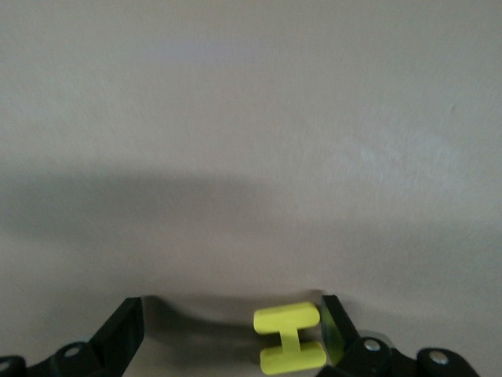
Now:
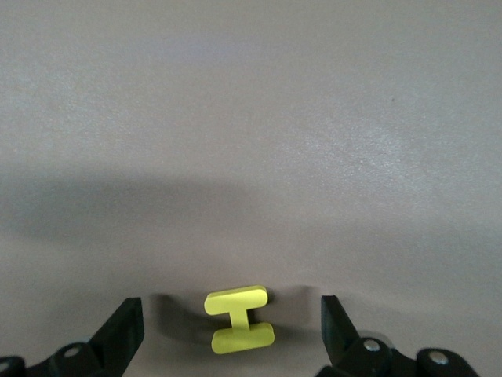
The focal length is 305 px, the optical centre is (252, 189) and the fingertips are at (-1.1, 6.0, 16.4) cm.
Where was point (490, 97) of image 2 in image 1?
out of view
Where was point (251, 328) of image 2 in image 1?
[302, 348]
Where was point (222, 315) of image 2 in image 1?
[272, 334]
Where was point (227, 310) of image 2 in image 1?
[277, 329]
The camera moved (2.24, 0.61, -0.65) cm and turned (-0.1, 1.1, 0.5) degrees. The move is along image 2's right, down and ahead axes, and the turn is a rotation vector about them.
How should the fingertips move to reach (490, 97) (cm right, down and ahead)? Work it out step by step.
Same point in image 1: out of view, so can't triangulate
Depth by eye: about 15.8 cm
Right of the camera: about 12.5 cm
Down from the camera: about -4.8 cm
From the fingertips = (right, down, depth) - fingertips = (12.5, -4.8, 15.8) - (-1.1, 6.0, 16.4) = (13.6, -10.8, -0.6) cm
If I closed now, would that point be between the fingertips? no
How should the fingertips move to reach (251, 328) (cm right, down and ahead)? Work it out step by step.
Same point in image 1: (302, 348)
Lens distortion: small
Without the rotation = (302, 348) rotated by (0.1, -1.1, -0.5) degrees = (297, 346)
Disparity in x = 297 - 251 = 46 px
Pixels from centre = 297 - 252 = 45 px
Depth = (focal length * move right - pixels from centre * move ahead) / disparity = (305 * 2.24 - 45 * (-0.65)) / 46 = (683.2 - (-29.25)) / 46 = 712.45 / 46 = 15.5 cm
Right of the camera = (x - centre x) * depth / focal length = (251 - 252) * 15.5 / 305 = -0.1 cm
Down from the camera = (y - centre y) * depth / focal length = (328 - 189) * 15.5 / 305 = 7.1 cm
From the fingertips = (right, down, depth) - fingertips = (-0.1, 7.1, 15.5) - (-1.1, 6.0, 16.4) = (1.0, 1.1, -0.9) cm
If I closed now, would that point be between the fingertips? maybe
